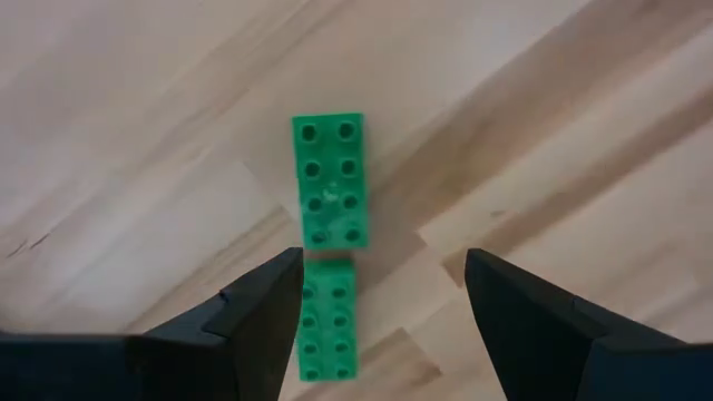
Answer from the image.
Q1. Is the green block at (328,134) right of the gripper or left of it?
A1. left

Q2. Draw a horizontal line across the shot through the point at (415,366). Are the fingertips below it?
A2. no

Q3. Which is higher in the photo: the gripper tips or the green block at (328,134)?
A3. the green block at (328,134)

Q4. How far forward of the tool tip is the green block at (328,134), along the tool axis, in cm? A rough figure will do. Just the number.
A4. 7

